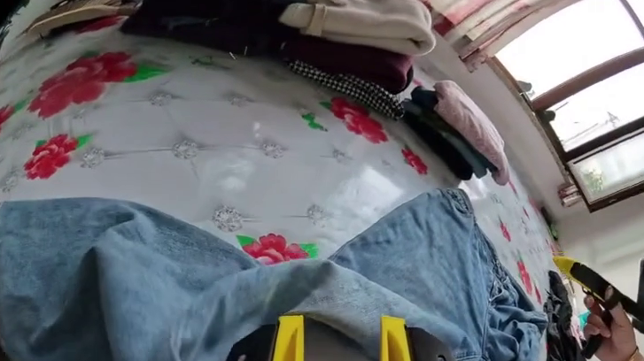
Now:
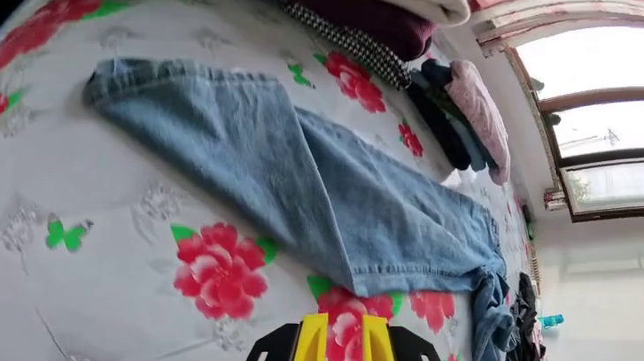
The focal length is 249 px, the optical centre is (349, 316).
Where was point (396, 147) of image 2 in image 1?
[402, 168]
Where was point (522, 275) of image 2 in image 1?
[551, 273]
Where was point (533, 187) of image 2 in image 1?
[546, 187]
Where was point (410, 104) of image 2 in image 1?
[408, 130]
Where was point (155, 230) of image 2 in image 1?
[225, 238]
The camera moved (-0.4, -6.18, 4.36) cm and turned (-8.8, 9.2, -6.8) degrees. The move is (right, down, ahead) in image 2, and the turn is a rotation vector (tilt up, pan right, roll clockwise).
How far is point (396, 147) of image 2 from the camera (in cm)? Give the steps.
In image 1: (402, 168)
Lens distortion: too large to triangulate
Depth by eye ≈ 36.6 cm
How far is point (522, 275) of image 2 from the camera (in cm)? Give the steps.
In image 1: (551, 273)
Lens distortion: too large to triangulate
Depth by eye ≈ 112.4 cm
